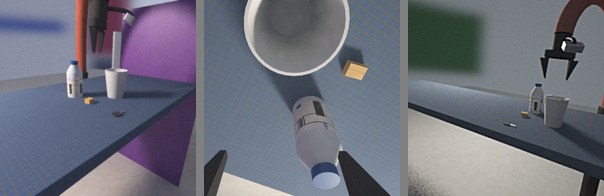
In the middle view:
Q: left or right to line up w/ the block?
A: right
Q: relative position of the cup wrt fingertips in gripper coords
Report lengths in cm. Positive means right and up and forward.
A: [1.8, 6.0, 15.9]
Q: How far from the tips of my gripper is the bottle, in cm?
A: 9.2
Q: Along the tool's pointing axis, how far past the tip is the block, in cm?
A: 15.0
